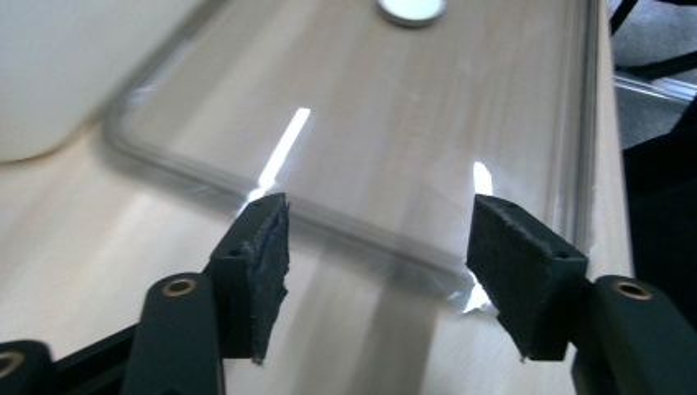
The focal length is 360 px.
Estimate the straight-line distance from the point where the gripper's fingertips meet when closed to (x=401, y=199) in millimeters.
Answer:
31

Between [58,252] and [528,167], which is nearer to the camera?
[58,252]

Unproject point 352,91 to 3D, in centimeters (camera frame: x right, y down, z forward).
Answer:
(0.2, -5.0, 16.8)

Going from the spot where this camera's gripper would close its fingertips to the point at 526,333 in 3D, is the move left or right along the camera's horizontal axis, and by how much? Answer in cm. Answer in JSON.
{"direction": "right", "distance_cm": 2.8}

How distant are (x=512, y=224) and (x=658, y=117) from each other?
1512 mm

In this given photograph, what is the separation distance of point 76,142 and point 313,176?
99 millimetres

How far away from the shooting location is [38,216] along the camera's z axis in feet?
0.43

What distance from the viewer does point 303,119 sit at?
0.521 feet

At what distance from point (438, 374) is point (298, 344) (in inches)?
1.79

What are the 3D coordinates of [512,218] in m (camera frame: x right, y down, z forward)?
(0.038, 0.005, 0.083)

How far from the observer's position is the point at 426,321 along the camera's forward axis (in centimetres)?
12.0

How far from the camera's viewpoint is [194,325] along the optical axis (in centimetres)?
5.5

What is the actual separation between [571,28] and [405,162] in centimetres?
14.1

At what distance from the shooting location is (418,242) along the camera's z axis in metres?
0.13

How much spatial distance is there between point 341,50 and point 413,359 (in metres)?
0.15

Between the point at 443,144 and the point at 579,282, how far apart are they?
0.314 feet

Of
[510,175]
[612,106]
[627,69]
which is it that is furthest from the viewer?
[627,69]

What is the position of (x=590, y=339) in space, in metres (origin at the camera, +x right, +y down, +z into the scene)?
(0.045, 0.027, 0.066)

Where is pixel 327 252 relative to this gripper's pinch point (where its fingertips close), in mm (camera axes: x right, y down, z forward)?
(-17, 13, 17)

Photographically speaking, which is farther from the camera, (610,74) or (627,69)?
(627,69)

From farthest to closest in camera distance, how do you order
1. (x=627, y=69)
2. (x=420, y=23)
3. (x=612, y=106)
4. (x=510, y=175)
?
(x=627, y=69), (x=420, y=23), (x=612, y=106), (x=510, y=175)

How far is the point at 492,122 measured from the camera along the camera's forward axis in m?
0.16

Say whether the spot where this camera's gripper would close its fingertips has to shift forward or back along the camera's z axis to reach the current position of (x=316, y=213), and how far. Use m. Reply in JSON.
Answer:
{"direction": "forward", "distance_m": 0.024}

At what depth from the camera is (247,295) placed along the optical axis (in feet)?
0.23

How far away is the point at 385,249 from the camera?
13.2cm

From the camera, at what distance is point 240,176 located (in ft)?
0.47

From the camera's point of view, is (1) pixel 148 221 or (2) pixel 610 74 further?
(2) pixel 610 74
